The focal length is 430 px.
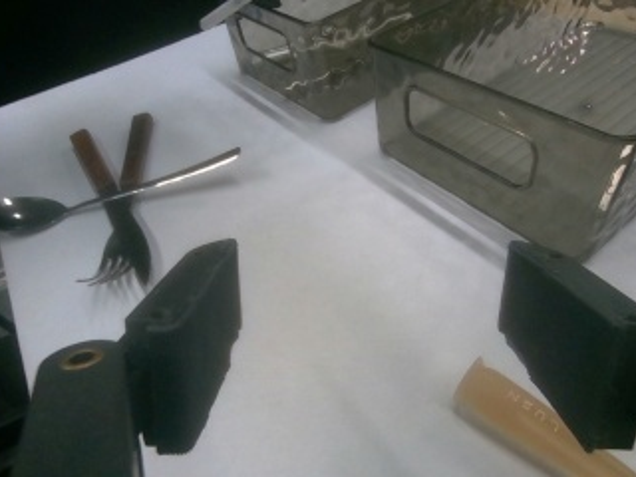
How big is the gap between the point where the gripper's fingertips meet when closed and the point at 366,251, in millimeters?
129

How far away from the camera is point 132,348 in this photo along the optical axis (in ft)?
0.22

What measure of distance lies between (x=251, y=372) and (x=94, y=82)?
39.3 cm

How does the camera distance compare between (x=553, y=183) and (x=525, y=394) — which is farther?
(x=553, y=183)

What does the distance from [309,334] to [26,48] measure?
1164 millimetres

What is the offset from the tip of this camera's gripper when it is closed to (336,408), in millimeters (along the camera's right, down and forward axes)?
(-4, 66, 72)

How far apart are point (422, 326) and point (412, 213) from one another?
3.03 inches

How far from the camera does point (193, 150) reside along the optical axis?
33.9 cm

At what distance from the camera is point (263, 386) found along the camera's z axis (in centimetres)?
19.6

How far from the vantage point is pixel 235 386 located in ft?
0.65

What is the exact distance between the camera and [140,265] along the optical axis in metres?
0.26

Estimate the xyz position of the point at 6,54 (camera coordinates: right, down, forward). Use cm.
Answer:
(-72.2, -42.8, 102.1)

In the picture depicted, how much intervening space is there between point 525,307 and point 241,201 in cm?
22.2

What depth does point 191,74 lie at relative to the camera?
434 mm

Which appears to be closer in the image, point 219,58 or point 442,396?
point 442,396

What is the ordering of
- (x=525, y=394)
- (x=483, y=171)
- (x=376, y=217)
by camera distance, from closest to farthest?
(x=525, y=394)
(x=483, y=171)
(x=376, y=217)

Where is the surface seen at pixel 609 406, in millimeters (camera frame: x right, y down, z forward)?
(48, 28, 69)

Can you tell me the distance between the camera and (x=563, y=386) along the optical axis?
0.08 m

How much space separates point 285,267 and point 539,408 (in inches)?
5.51

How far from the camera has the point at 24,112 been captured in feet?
1.41

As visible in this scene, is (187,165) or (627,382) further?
(187,165)

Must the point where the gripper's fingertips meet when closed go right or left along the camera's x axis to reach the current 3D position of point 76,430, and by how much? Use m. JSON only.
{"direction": "left", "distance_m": 0.041}

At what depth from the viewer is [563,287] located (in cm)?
7.7

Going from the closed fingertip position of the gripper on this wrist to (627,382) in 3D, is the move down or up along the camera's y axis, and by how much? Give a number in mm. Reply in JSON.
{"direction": "down", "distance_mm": 16}

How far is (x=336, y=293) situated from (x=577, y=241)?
119 millimetres

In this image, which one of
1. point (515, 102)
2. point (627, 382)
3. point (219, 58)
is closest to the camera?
point (627, 382)

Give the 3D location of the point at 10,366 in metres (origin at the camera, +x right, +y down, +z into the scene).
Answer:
(-0.216, 0.090, 0.308)
